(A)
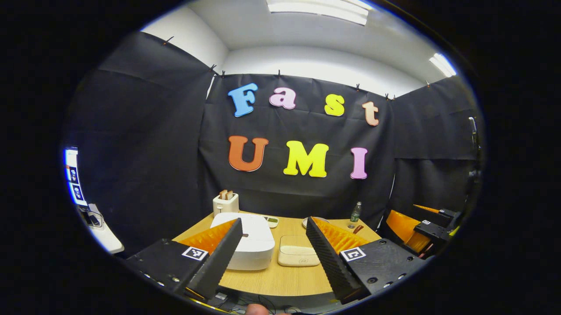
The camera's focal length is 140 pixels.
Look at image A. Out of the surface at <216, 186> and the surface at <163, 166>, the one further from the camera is the surface at <216, 186>.
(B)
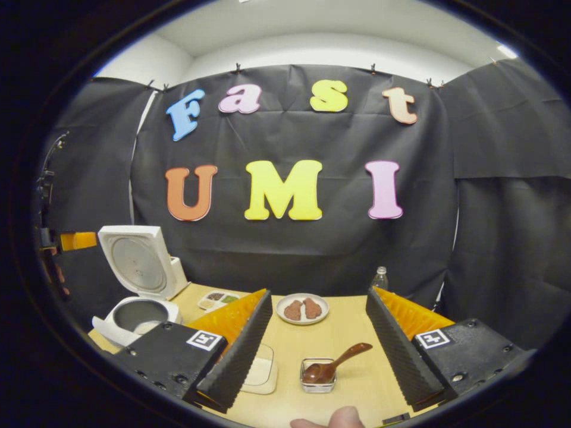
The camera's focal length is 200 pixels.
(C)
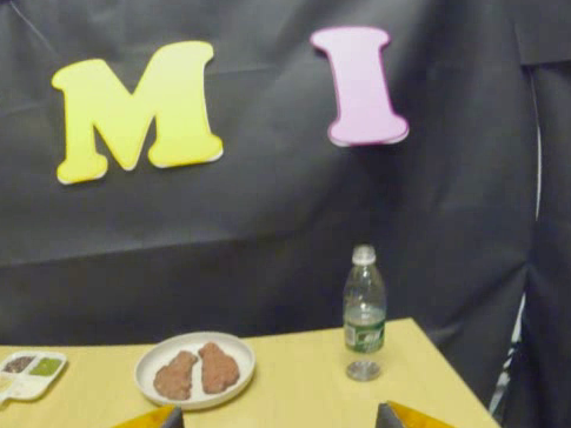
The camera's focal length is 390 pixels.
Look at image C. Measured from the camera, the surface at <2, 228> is 68 cm away.
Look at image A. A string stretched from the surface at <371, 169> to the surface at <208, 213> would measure 142 cm.
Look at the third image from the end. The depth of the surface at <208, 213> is 99 cm.
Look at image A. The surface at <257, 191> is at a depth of 102 cm.
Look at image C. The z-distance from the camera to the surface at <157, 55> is 72 cm.
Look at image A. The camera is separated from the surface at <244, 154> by 104 cm.
